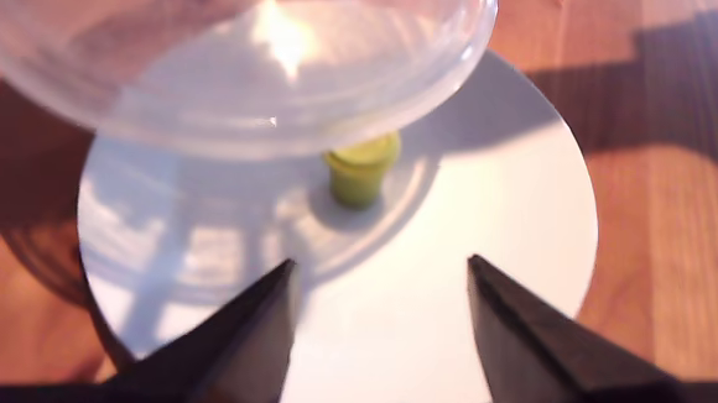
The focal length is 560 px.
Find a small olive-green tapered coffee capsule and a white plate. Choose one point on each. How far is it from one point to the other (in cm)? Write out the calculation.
Small olive-green tapered coffee capsule: at (358, 167), depth: about 20.5 cm
White plate: at (178, 231), depth: about 21.3 cm
Offset across the image: about 7.3 cm
Depth offset = 21.3 - 20.5 = 0.8 cm
Total distance = sqrt(offset across the image^2 + depth offset^2) = sqrt(7.3^2 + 0.8^2) = 7.3 cm
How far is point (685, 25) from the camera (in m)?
0.336
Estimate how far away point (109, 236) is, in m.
0.201
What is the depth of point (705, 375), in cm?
20.9
